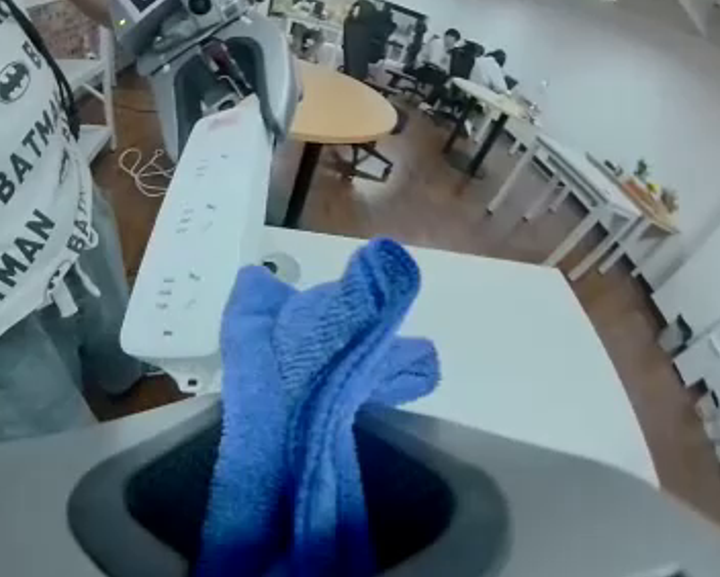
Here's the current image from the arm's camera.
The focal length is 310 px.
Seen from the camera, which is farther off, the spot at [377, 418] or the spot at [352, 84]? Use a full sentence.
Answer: Checking the spot at [377, 418] against the spot at [352, 84], the farther from the camera turns out to be the spot at [352, 84].
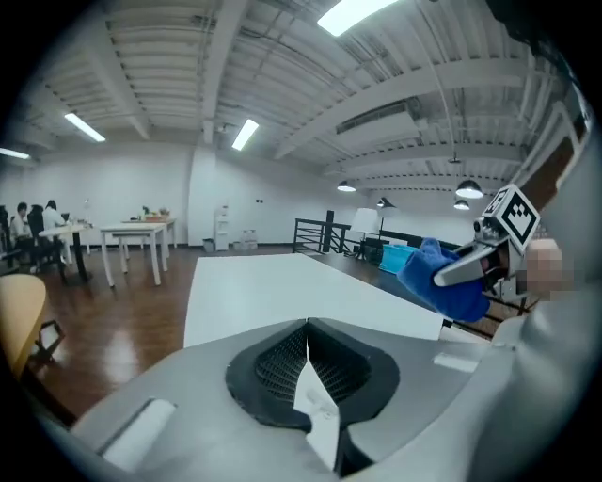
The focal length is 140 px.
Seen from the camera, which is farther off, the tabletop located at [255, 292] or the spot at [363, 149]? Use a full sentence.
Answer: Checking the tabletop located at [255, 292] against the spot at [363, 149], the farther from the camera turns out to be the spot at [363, 149].
